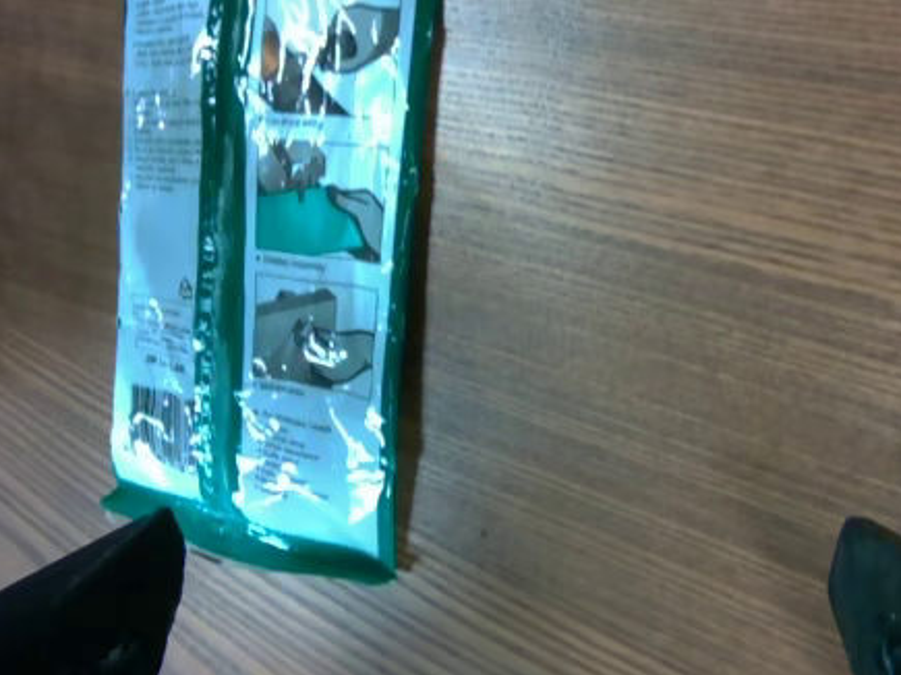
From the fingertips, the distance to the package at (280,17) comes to 0.20 m.
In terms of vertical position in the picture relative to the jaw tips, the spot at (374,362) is further up.
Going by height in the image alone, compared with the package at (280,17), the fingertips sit lower.
